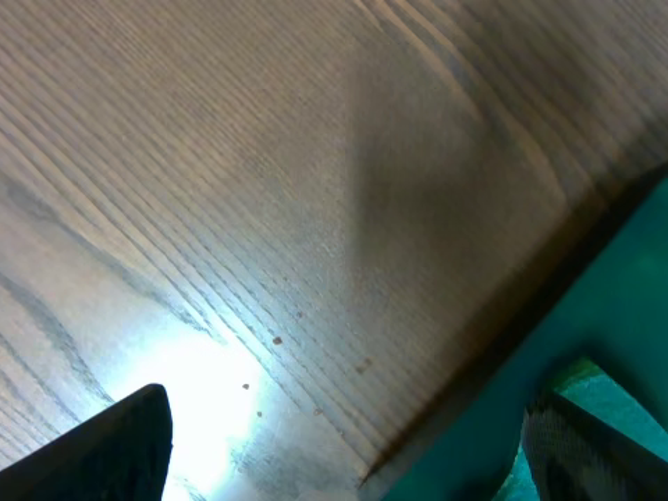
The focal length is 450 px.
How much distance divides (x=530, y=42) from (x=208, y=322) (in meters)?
0.23

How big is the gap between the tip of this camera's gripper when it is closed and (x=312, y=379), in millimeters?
152

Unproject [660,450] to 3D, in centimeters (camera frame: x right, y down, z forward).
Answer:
(16.0, 9.8, 21.4)

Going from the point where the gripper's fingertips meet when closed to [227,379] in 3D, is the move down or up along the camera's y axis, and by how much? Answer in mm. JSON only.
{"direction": "down", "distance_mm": 35}

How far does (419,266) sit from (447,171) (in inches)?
2.11

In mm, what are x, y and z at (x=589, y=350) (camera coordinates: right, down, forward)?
(139, 54, 241)

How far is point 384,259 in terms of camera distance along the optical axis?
9.57 inches

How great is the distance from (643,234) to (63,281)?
31.4 centimetres

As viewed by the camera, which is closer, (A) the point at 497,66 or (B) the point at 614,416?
(B) the point at 614,416

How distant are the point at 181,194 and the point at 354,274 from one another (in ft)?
0.33

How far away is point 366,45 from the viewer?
0.24m

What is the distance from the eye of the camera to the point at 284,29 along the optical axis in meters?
0.24

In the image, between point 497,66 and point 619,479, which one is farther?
point 497,66

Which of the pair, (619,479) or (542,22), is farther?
(542,22)

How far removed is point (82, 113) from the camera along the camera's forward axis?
0.24m

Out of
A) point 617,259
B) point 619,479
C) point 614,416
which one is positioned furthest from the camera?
point 617,259

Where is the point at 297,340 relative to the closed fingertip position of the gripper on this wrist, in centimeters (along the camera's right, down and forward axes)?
(-2.2, 1.4, 14.8)

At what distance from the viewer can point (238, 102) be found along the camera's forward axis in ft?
0.80

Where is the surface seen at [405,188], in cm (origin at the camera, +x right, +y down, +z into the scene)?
(3.9, -3.3, 24.3)

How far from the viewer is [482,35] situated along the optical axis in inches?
9.60

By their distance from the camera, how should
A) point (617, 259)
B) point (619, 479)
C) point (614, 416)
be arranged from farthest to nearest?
point (617, 259) > point (614, 416) > point (619, 479)

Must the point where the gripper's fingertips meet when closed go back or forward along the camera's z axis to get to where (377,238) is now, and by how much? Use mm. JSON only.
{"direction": "forward", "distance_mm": 148}

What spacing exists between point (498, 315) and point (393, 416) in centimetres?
8.0

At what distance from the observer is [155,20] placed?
0.24 meters

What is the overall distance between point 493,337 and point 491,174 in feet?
0.29

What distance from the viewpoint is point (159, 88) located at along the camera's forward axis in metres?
0.24

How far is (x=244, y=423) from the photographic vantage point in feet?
0.80
